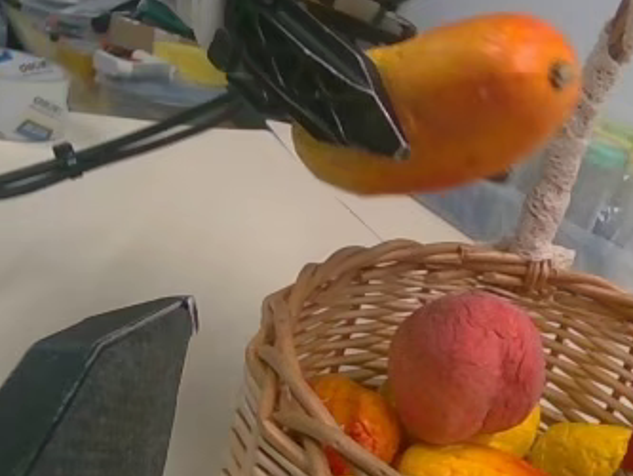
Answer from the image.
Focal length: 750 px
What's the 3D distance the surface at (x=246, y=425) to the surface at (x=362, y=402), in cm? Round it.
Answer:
8 cm.
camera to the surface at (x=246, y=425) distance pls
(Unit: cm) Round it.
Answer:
23 cm.
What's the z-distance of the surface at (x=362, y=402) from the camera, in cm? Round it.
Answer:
30 cm.
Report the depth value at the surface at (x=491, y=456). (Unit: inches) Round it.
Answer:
12 in.
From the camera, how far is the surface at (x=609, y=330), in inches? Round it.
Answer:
13 in.
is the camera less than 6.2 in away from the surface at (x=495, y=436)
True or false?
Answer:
False.
